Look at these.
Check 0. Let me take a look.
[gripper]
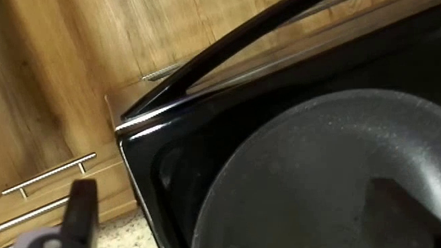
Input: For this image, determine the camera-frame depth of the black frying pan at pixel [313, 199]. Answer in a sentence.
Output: The black frying pan at pixel [313, 199] lies at roughly 458 millimeters from the camera.
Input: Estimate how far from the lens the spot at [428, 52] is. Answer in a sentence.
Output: From where the picture was taken, the spot at [428, 52] is about 492 millimeters away.
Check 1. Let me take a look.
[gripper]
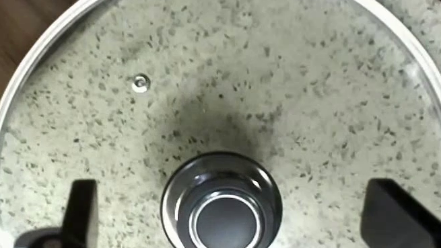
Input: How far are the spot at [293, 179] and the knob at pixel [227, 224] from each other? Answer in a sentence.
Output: The direct distance between the spot at [293, 179] and the knob at pixel [227, 224] works out to 73 millimeters.
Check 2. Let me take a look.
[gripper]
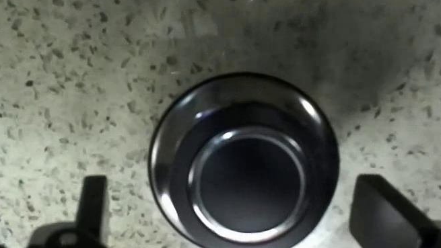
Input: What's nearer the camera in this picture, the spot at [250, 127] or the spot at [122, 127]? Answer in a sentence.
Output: Comparing the spot at [250, 127] and the spot at [122, 127], the smaller distance from the camera belongs to the spot at [250, 127].
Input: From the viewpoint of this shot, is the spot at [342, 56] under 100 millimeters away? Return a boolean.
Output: false
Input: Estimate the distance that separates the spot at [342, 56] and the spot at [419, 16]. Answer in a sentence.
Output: The distance from the spot at [342, 56] to the spot at [419, 16] is 29 millimeters.
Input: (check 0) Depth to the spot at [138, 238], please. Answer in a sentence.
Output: Along the camera's viewing axis, the spot at [138, 238] is 488 millimeters out.
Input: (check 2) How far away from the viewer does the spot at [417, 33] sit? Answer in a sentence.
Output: The spot at [417, 33] sits 193 millimeters from the camera.
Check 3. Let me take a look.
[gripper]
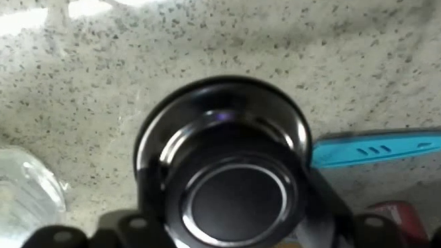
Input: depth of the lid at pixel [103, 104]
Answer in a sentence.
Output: Measured from the camera, the lid at pixel [103, 104] is 329 millimeters away.
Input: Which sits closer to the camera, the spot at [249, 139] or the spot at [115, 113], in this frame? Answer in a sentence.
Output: In this photo, of the spot at [249, 139] and the spot at [115, 113], the one closer to the camera is the spot at [249, 139].
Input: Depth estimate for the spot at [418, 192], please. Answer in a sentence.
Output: From the lens, the spot at [418, 192] is about 426 millimeters away.
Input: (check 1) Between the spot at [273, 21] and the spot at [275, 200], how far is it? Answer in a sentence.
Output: The Euclidean distance from the spot at [275, 200] to the spot at [273, 21] measures 98 millimeters.
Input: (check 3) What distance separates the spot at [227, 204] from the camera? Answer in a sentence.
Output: The distance between the camera and the spot at [227, 204] comes out to 151 millimeters.
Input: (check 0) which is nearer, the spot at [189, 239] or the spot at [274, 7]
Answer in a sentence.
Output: Comparing the spot at [189, 239] with the spot at [274, 7], the nearer to the camera is the spot at [189, 239].
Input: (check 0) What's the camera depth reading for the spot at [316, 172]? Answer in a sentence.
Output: The camera sees the spot at [316, 172] at a depth of 454 millimeters.
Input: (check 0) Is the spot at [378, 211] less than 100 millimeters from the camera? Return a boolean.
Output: false
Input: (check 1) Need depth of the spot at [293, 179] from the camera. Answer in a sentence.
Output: Looking through the camera, the spot at [293, 179] is about 287 millimeters away.
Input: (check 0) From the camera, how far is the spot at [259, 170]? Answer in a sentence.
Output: From the lens, the spot at [259, 170] is about 434 millimeters away.
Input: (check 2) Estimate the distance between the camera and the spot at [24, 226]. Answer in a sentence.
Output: Along the camera's viewing axis, the spot at [24, 226] is 197 millimeters out.
